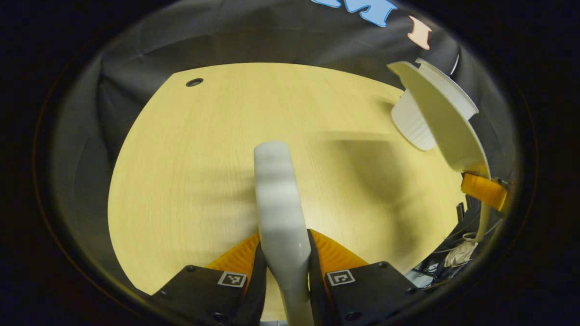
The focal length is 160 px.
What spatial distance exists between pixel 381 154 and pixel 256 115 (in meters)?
0.294

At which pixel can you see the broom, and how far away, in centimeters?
(277, 200), 11.8 centimeters

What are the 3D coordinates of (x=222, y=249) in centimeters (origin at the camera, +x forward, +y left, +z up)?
(16.8, 9.2, -13.7)

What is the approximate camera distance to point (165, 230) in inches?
6.33

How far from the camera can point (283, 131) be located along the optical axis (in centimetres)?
29.4

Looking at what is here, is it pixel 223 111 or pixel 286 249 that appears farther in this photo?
pixel 223 111

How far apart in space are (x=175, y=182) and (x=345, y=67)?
735mm

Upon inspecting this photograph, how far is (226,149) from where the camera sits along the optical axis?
25.6cm

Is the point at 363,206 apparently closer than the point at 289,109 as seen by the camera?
Yes

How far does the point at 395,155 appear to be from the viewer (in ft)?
1.039

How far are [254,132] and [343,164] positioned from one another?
0.181 m

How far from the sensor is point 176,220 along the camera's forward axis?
17.6 cm

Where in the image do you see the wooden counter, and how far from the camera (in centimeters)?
[178, 180], 21.1 centimeters

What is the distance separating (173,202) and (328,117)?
371 millimetres

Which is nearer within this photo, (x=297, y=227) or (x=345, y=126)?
(x=297, y=227)

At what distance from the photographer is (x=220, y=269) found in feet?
0.228

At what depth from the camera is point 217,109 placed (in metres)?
0.306

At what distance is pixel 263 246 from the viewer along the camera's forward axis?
0.100 m

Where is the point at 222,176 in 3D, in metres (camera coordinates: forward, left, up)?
(0.230, 0.108, -0.024)
